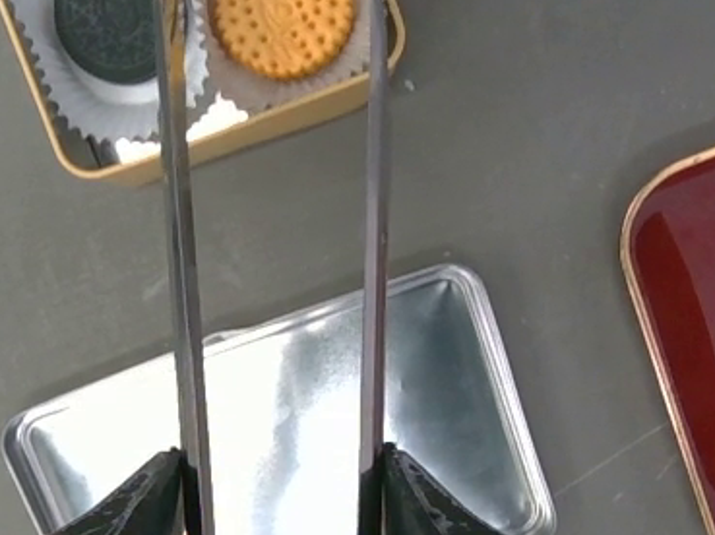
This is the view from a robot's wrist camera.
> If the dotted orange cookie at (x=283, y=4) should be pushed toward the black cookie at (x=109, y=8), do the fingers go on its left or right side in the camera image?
Right.
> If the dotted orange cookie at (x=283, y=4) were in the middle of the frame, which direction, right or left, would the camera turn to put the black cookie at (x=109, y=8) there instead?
Left.
